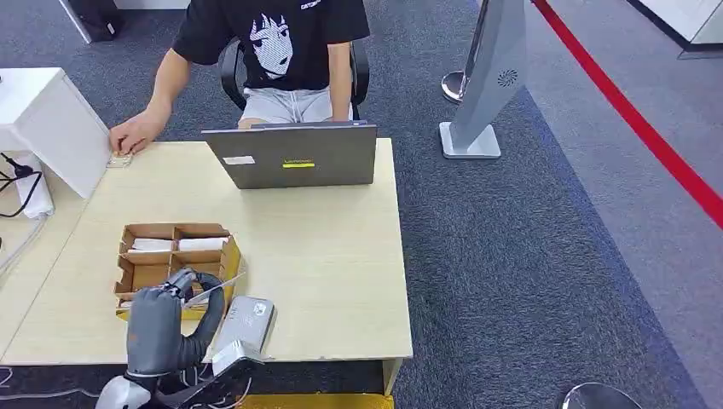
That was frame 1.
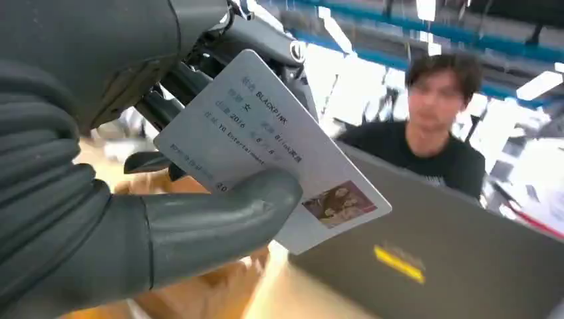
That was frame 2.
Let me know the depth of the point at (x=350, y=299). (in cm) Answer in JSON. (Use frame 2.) {"estimate_cm": 46.3}
